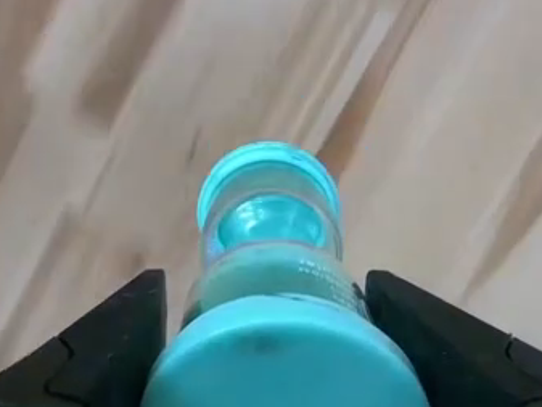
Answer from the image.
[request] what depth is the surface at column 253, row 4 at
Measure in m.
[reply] The surface at column 253, row 4 sits about 0.23 m away.
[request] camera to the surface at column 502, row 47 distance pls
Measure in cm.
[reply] About 26 cm from the camera.
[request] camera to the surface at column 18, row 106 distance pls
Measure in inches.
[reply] I'd estimate 9 in.
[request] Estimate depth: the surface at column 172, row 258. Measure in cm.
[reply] I'd say 24 cm.
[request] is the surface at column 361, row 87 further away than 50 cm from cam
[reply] No
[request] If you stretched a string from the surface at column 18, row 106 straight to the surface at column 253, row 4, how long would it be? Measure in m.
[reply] Somewhere around 0.11 m.
